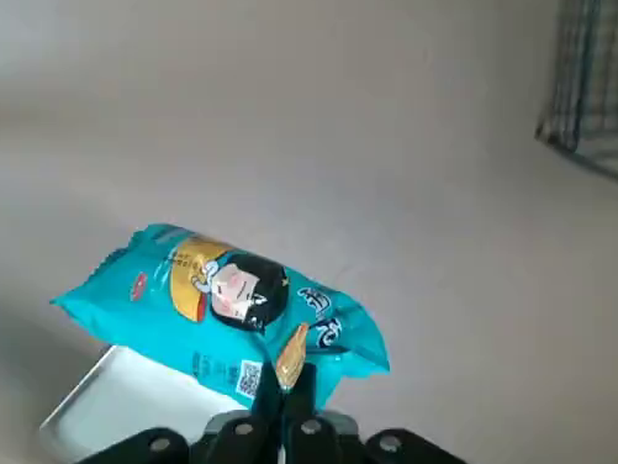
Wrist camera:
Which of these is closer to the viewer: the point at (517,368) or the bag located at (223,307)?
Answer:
The bag located at (223,307).
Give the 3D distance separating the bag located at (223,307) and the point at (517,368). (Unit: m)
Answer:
Around 0.411 m.
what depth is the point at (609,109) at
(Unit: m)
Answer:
Around 0.350 m.
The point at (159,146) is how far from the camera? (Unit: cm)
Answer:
Around 40.5 cm.
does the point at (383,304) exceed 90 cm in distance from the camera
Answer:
No.
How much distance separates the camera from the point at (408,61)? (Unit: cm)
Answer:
Around 35.4 cm.
